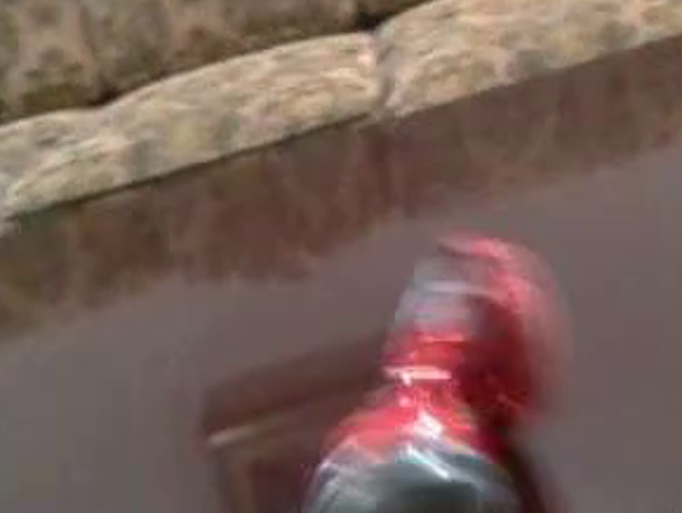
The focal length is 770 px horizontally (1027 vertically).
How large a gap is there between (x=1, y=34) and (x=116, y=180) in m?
0.715

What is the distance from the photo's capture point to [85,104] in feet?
5.355

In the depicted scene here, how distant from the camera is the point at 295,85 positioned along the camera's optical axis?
112.8 cm

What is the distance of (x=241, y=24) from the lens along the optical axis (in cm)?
158.0

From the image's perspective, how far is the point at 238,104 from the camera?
1118 mm

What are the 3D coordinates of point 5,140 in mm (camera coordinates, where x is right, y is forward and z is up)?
(-587, 1446, 154)

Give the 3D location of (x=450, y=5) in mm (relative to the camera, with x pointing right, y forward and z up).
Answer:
(203, 1402, 345)

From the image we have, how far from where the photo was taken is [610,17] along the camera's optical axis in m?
1.072

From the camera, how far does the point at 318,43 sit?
1.449m

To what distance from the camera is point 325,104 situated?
42.37 inches

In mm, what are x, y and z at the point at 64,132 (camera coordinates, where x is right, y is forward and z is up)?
(-473, 1403, 160)

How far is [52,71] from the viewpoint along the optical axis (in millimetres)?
1620

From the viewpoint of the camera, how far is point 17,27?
1.619 m
